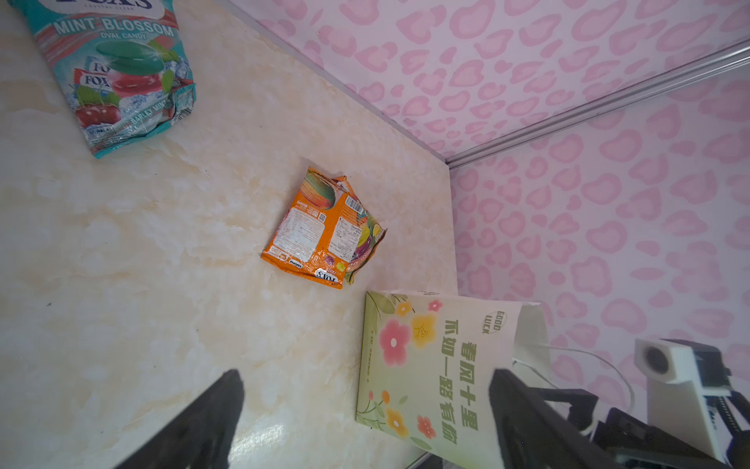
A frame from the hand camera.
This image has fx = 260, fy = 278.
Q: If a person described the teal snack pouch seen at (110,44) as being to the left of the fruit-printed pouch seen at (329,235) here, did they get it right?
A: Yes
Q: Laying a cloth over one half of the frame, right or left, which half leaves the teal snack pouch seen at (110,44) covered?
A: Left
Q: In a depth image where larger numbers mean farther from the camera, which would have the larger value, the teal snack pouch seen at (110,44) or the fruit-printed pouch seen at (329,235)?
A: The fruit-printed pouch
Q: If the teal snack pouch seen at (110,44) gets picked up only if it is not closer to the camera than the fruit-printed pouch seen at (329,235), does the teal snack pouch seen at (110,44) get picked up?
A: No
